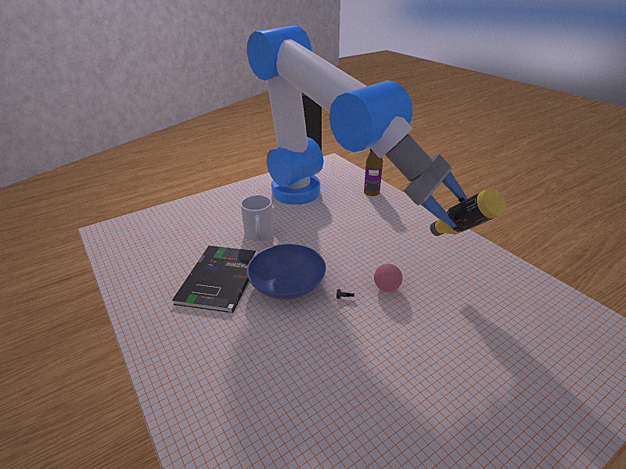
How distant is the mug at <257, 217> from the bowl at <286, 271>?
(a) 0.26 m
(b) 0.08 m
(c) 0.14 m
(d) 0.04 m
c
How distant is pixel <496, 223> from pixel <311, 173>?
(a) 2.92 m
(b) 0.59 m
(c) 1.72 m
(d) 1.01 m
c
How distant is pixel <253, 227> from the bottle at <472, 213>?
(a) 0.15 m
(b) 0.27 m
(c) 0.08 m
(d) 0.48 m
d
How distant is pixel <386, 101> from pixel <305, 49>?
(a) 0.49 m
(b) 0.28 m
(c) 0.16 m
b
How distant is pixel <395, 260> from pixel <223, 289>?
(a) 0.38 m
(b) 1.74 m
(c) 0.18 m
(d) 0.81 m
a
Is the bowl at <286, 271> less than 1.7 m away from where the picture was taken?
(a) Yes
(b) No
a
